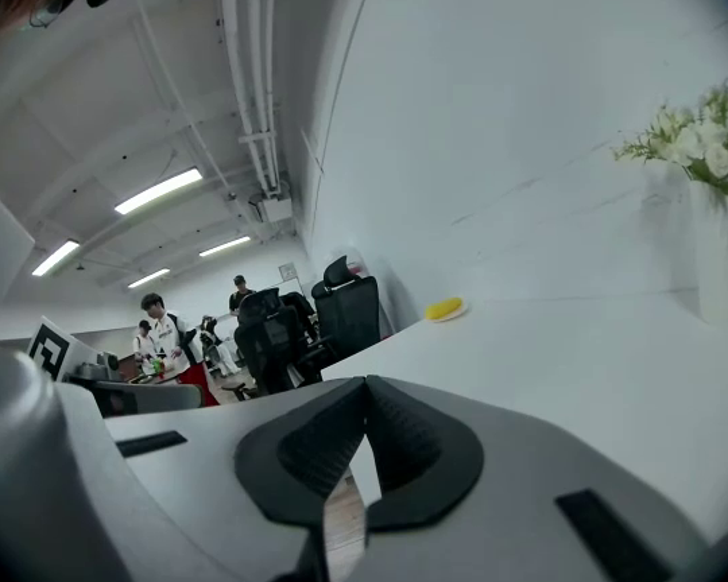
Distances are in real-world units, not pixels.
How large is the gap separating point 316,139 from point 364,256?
122.5cm

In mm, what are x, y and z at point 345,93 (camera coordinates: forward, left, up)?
(902, 115, 1163)

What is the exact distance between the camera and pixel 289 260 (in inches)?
197.13

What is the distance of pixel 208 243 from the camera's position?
415.4cm

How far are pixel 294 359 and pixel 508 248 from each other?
1.422 m

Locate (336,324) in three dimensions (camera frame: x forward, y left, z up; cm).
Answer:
(182.9, 24.9, -30.0)

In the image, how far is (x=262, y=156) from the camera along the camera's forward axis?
7.133 ft

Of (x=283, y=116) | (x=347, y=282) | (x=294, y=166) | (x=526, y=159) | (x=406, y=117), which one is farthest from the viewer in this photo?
(x=294, y=166)

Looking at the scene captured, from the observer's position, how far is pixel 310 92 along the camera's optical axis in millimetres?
1282

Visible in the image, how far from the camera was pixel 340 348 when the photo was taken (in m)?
1.815

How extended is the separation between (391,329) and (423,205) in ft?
3.881

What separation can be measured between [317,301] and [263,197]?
2.427 m

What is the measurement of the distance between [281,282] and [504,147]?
5165mm

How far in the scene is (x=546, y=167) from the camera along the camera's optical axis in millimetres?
332

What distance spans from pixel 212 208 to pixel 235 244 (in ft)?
4.796

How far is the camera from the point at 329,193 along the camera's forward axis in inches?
73.75

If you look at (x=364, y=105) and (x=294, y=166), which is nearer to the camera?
(x=364, y=105)

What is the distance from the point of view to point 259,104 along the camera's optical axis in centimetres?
126.6

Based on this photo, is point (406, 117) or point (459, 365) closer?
point (459, 365)

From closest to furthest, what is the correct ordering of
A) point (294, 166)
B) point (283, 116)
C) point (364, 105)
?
point (364, 105) < point (283, 116) < point (294, 166)

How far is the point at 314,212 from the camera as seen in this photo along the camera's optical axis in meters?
2.822

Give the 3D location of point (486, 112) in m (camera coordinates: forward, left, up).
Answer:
(0.387, -0.333, 0.483)

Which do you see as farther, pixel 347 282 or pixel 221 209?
pixel 221 209
